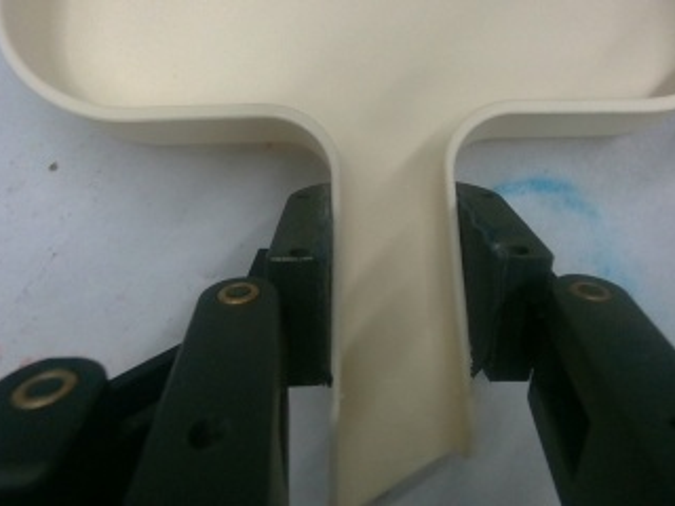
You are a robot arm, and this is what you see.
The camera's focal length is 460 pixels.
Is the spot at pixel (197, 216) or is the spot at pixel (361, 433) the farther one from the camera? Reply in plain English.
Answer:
Between the spot at pixel (197, 216) and the spot at pixel (361, 433), the one lying at greater depth is the spot at pixel (197, 216).
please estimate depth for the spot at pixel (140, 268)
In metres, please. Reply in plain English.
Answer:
The camera is separated from the spot at pixel (140, 268) by 0.121 m.
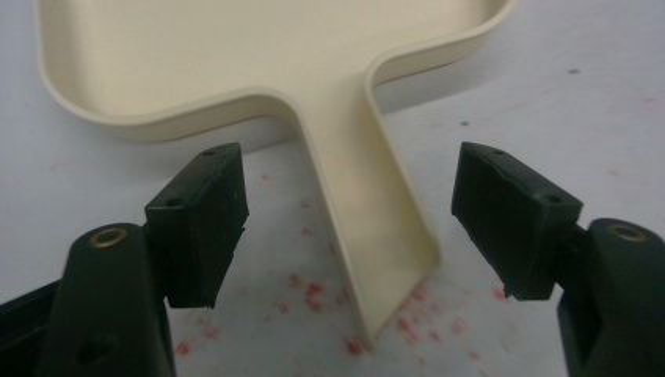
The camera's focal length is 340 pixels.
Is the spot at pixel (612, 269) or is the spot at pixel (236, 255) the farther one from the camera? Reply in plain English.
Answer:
Between the spot at pixel (612, 269) and the spot at pixel (236, 255), the one lying at greater depth is the spot at pixel (236, 255).
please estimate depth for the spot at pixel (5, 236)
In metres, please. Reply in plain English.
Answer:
The camera is separated from the spot at pixel (5, 236) by 0.119 m.
